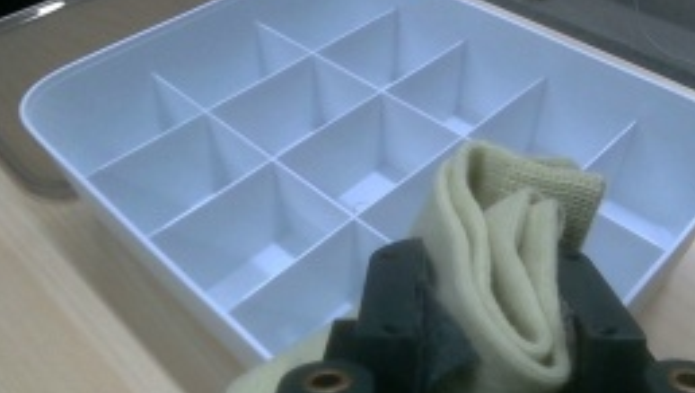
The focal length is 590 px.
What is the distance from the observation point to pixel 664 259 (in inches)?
8.38

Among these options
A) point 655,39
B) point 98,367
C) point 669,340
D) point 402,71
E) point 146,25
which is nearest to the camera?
point 669,340

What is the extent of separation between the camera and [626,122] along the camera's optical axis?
1.027 ft

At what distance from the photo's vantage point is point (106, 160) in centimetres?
38.5

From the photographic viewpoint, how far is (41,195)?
395mm

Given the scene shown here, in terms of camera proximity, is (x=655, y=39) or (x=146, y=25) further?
(x=655, y=39)

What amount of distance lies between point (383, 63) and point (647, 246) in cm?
23.9

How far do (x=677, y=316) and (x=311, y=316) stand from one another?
19.2 centimetres

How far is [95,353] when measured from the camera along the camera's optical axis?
308mm

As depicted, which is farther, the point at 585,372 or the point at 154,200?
the point at 154,200

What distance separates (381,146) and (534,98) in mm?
98

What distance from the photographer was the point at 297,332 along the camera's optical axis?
29.1 cm

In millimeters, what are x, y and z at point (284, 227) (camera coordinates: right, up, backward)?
(-35, -18, -342)

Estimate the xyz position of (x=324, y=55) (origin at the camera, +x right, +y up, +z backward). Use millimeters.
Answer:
(-13, 90, -387)

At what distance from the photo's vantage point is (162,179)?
0.35 meters

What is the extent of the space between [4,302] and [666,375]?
0.35 metres

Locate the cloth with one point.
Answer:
(507, 289)

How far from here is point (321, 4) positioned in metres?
0.43
